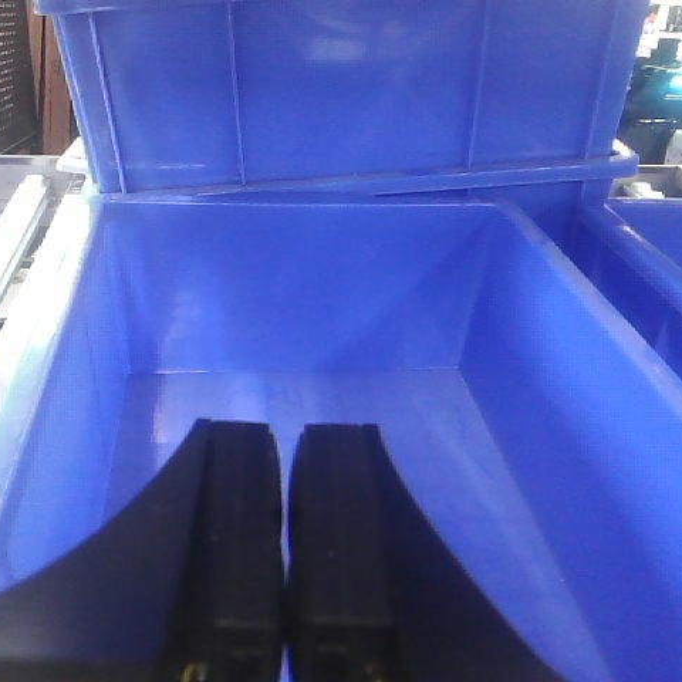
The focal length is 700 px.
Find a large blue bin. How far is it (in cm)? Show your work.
Pixel: (198, 91)
Edge pixels: (73, 95), (624, 95)
Apparent size = 624 − 73 = 551 px
Actual size ≈ 43.2 cm
Depth = focal length × actual size / apparent size = 700 × 43.2 / 551 = 54.9 cm
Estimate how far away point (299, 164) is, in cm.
57.7
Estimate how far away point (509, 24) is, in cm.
52.8
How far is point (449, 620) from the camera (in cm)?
7.1
